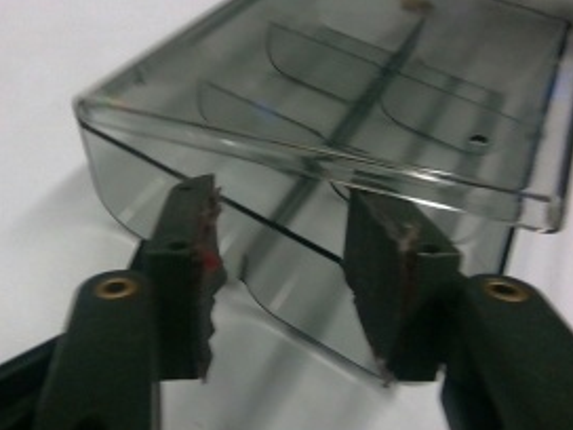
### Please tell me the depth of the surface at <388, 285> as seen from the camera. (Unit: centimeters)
I'd estimate 8.2 cm.

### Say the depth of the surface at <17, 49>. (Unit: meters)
It's roughly 0.221 m from the lens.

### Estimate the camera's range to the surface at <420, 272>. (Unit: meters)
Approximately 0.076 m.

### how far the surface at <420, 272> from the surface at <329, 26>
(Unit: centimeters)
roughly 22.4 cm

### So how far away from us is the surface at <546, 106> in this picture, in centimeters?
The depth is 16.8 cm.

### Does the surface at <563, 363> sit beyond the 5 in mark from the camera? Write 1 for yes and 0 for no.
0

